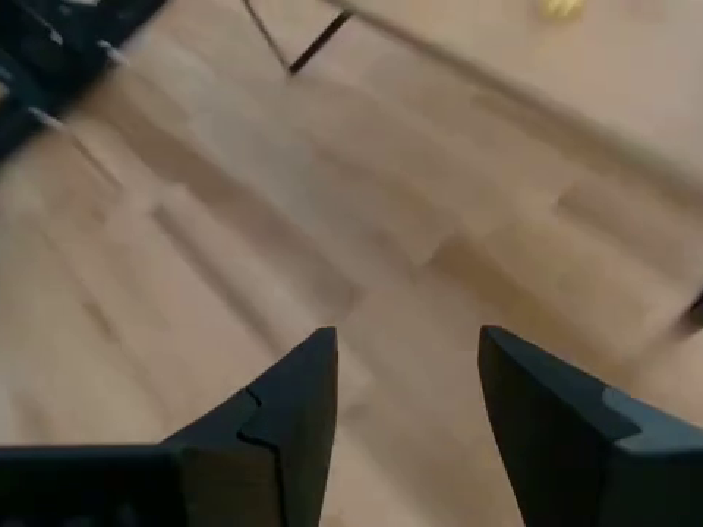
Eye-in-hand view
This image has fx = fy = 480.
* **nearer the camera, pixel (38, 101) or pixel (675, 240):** pixel (675, 240)
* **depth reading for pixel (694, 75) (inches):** 7.7
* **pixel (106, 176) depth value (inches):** 19.9
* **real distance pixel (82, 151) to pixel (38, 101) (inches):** 3.6
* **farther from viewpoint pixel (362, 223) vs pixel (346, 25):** pixel (346, 25)
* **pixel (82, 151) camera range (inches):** 20.9
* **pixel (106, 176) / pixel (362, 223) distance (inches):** 11.7
